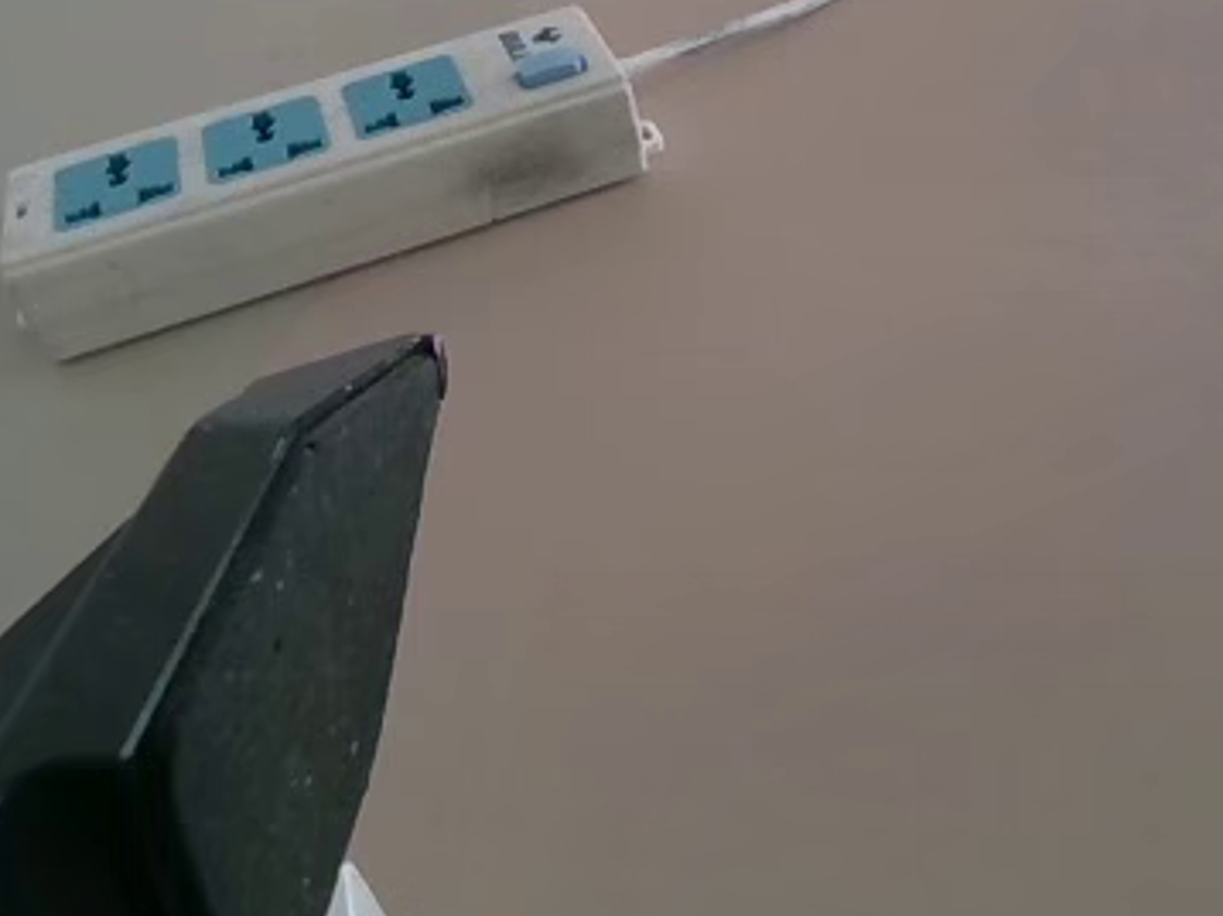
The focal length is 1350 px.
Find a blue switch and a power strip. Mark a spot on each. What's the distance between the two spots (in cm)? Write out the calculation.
Blue switch: at (541, 70), depth ≈ 38.7 cm
Power strip: at (155, 227), depth ≈ 35.4 cm
Difference across the image ≈ 10.7 cm
Depth difference = 38.7 - 35.4 = 3.3 cm
Straight-line distance = √(difference across the image² + depth difference²) = √(10.7² + 3.3²) = 11.2 cm
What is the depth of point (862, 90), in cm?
42.9
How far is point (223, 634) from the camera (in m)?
0.064
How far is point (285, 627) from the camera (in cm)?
7.1
